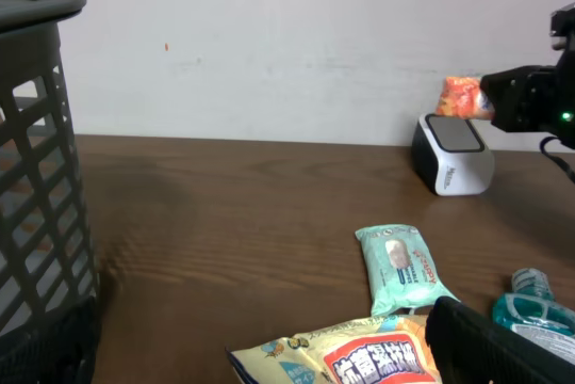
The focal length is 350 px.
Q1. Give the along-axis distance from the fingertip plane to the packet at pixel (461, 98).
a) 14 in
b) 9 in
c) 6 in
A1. a

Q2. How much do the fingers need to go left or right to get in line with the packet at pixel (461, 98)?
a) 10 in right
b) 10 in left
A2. a

